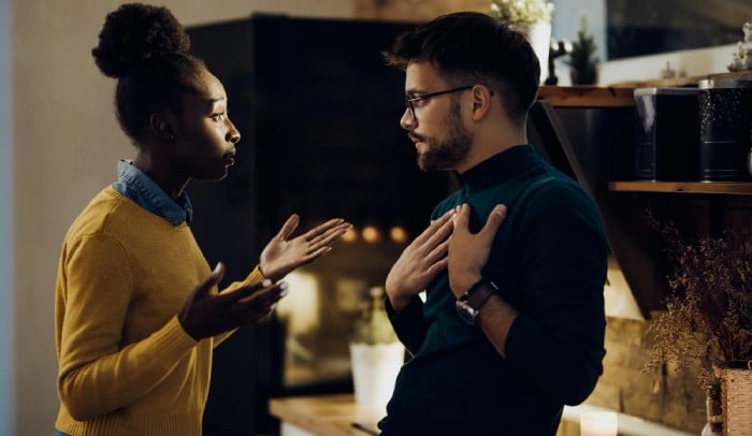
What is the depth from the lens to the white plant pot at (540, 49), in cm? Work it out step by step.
Edge pixels: (517, 27), (542, 84)
Real span across the line of sight ≈ 15.5 cm
Span in pixels = sqrt((542 - 517)^2 + (84 - 27)^2) = 62 px
Focal length ≈ 1150 px
Depth = focal length * real span / span in pixels = 1150 * 15.5 / 62 = 287.5 cm
